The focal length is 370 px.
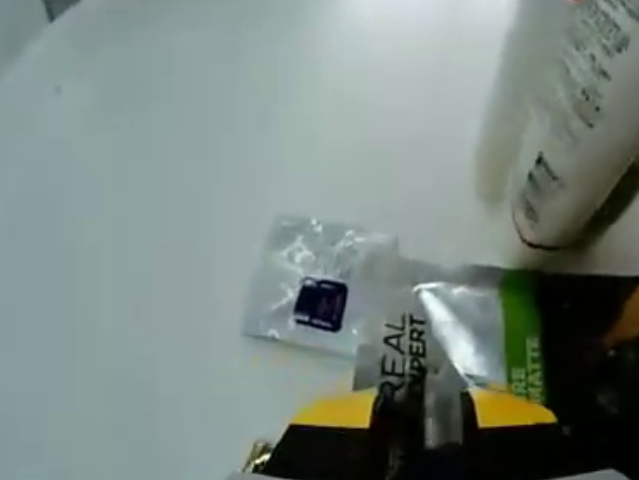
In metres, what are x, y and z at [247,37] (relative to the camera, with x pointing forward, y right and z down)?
(0.312, -0.080, -0.191)

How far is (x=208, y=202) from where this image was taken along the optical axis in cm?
20.6

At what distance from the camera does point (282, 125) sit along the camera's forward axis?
231 mm

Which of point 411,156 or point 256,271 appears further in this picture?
point 411,156

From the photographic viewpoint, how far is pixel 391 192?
0.623 ft

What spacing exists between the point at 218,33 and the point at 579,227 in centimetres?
36.7

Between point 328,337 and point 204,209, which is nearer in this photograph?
point 328,337

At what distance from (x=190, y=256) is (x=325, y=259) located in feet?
0.244

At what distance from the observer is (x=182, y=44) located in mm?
333

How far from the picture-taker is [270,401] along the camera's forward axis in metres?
0.145

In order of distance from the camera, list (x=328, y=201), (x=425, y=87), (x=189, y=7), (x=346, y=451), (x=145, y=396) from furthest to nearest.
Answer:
1. (x=189, y=7)
2. (x=425, y=87)
3. (x=328, y=201)
4. (x=145, y=396)
5. (x=346, y=451)

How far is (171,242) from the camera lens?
0.196 m

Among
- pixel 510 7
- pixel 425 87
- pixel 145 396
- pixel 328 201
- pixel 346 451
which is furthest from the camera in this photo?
pixel 510 7

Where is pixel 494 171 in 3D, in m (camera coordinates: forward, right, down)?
(0.166, 0.087, -0.035)

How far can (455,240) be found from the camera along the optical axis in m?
0.169

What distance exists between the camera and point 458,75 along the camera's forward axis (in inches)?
9.44

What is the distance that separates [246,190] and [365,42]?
6.82 inches

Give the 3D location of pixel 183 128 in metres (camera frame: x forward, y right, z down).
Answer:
(0.248, -0.103, -0.079)

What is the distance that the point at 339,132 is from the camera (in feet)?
0.721

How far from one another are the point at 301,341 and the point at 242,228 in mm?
69

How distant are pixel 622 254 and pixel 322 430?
0.585 ft

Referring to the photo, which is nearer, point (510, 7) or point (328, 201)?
point (328, 201)

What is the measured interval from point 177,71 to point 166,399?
10.87 inches
